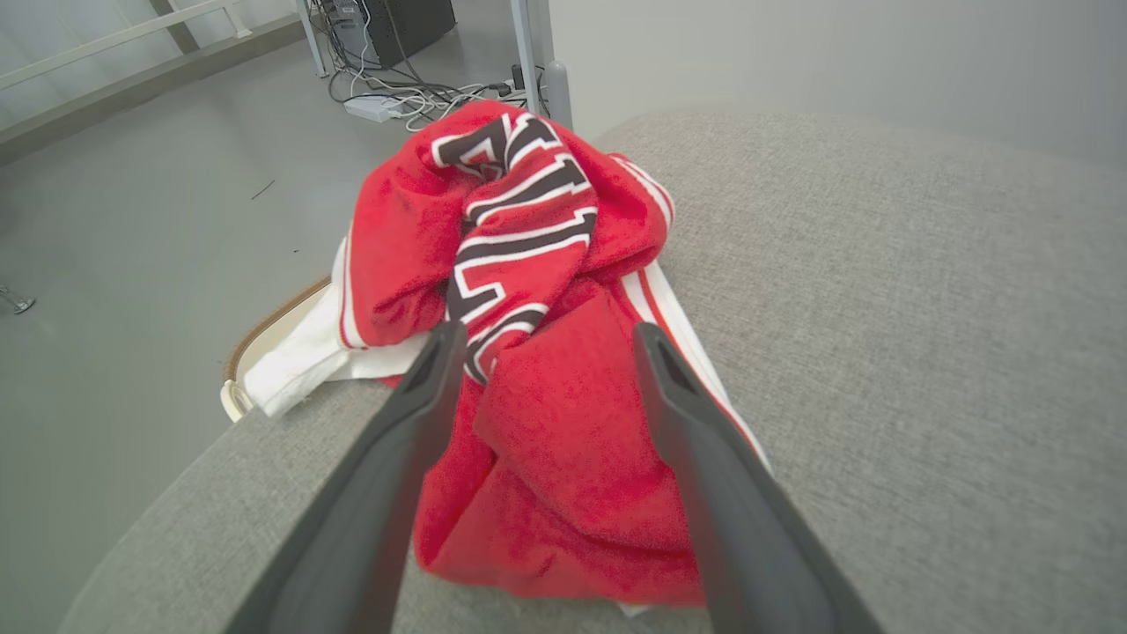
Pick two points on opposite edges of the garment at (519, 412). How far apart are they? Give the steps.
Physical size: about 13.6 cm
Endpoints: (425, 569), (658, 184)
Size in pixels = sqrt((658 - 425)^2 + (569 - 184)^2) = 450 px
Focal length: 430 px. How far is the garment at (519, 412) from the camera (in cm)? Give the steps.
Depth = focal length * physical size / size in pixels = 430 * 13.6 / 450 = 13.0 cm
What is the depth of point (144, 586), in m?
0.139
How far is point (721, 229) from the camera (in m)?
0.200
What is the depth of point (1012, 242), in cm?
16.7
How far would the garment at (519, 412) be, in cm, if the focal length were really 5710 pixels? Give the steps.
Depth = focal length * physical size / size in pixels = 5710 * 13.6 / 450 = 172.6 cm
